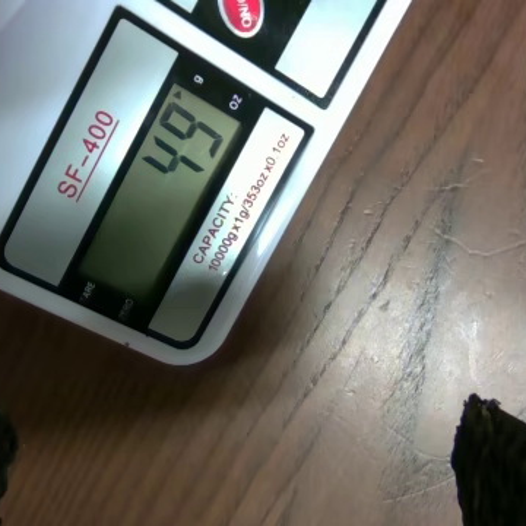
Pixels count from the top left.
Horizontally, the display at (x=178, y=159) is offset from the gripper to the left.
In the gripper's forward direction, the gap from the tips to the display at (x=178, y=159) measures 5.0 centimetres.
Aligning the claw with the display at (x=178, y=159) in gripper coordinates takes 1.4 centimetres to the left and 4.3 centimetres up.
